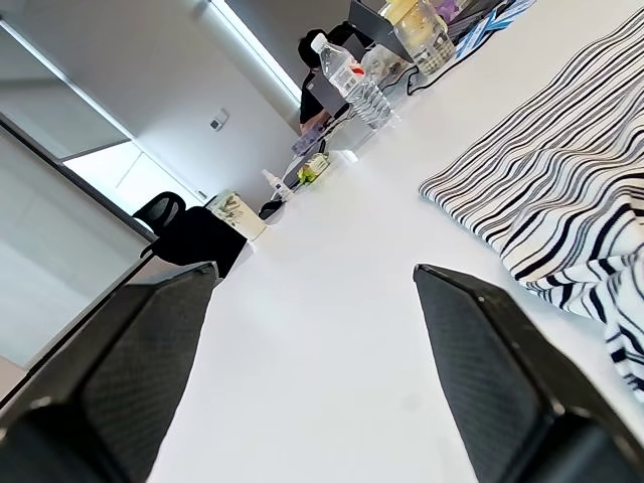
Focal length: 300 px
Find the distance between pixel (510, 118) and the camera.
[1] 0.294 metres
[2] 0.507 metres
[1] 0.294 metres
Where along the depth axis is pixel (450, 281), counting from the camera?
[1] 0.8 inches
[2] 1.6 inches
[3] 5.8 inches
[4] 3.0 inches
[4] 3.0 inches
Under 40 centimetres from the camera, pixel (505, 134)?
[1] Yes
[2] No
[1] Yes
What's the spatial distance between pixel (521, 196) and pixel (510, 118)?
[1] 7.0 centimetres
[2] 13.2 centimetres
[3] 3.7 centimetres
[2] 13.2 centimetres
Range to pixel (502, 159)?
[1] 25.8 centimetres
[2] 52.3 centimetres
[1] 25.8 centimetres
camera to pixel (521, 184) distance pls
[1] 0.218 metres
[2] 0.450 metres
[1] 0.218 metres
